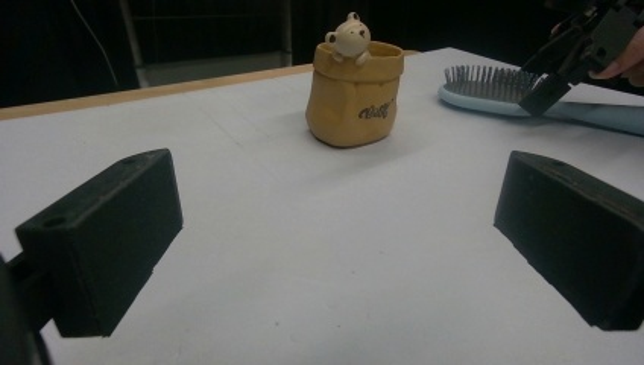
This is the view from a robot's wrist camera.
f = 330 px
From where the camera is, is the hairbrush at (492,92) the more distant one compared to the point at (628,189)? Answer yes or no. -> yes
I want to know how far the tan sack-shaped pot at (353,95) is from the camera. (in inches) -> 10.5
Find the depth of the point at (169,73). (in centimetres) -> 157.1
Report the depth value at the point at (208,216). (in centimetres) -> 21.1
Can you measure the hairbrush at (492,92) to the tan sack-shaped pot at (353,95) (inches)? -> 8.7
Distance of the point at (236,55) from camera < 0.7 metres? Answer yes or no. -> no
